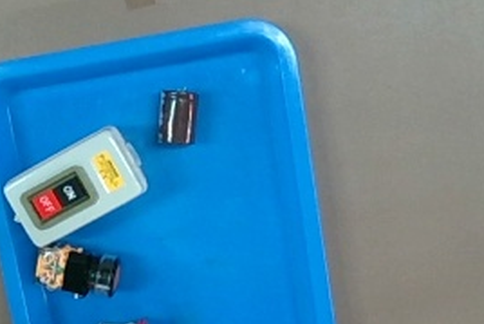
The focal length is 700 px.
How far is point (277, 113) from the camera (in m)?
0.568
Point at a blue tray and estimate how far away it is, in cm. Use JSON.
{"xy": [295, 216], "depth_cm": 57.6}
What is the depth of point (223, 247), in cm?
59.9
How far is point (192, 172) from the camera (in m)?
0.589
